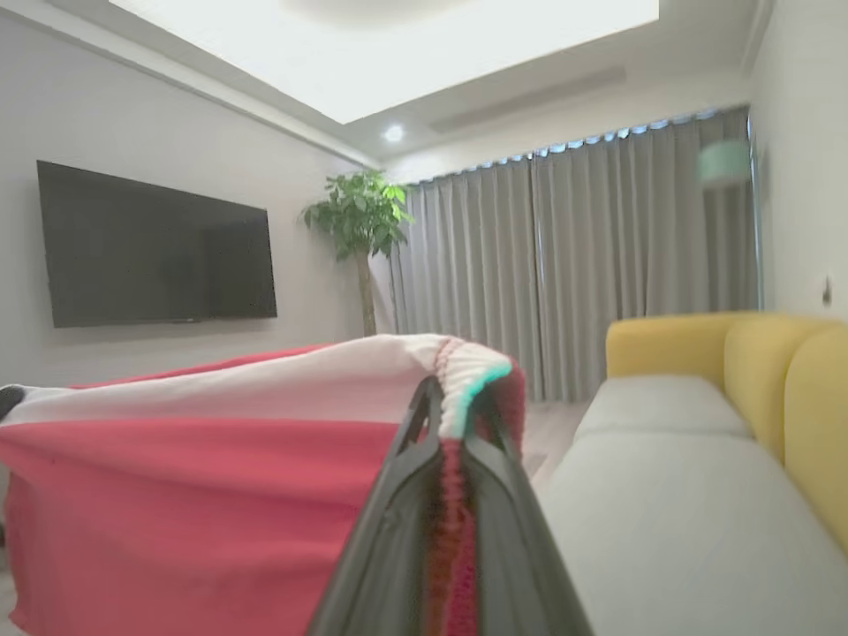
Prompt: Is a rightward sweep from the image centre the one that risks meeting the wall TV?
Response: no

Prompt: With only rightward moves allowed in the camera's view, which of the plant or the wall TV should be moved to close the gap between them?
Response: the wall TV

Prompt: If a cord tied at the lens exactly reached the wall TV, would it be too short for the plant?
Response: yes

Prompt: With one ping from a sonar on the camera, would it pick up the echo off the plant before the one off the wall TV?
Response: no

